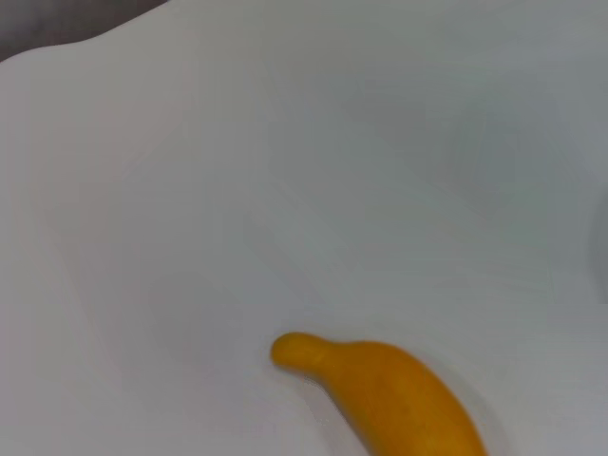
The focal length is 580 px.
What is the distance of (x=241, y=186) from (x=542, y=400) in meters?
0.177

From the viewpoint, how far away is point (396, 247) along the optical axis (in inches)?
10.93

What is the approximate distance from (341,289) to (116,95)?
20.4 cm

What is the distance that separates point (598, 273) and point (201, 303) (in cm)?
18.0

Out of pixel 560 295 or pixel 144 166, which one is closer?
pixel 560 295

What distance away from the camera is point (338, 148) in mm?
320

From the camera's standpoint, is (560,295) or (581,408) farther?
(560,295)

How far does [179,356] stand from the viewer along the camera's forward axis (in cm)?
26.1

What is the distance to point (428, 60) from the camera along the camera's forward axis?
0.354 meters

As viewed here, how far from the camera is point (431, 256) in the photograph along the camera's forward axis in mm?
272

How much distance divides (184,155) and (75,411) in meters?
0.149

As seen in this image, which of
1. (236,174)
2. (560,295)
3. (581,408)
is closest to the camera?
(581,408)

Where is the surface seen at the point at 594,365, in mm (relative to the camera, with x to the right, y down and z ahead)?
(119, 54, 235)

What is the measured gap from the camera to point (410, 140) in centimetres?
31.5

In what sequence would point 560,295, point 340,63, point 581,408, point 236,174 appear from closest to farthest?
1. point 581,408
2. point 560,295
3. point 236,174
4. point 340,63

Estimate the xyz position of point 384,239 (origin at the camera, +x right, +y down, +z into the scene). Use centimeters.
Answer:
(4.2, 0.5, 28.1)

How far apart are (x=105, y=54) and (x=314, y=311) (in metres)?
0.245

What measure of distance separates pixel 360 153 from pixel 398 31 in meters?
0.108

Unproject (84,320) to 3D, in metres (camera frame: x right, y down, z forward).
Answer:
(-0.102, 0.043, 0.279)

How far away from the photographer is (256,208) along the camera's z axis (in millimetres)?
303

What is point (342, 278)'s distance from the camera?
0.272 metres

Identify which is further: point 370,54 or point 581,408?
point 370,54

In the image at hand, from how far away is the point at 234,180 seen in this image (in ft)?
1.039
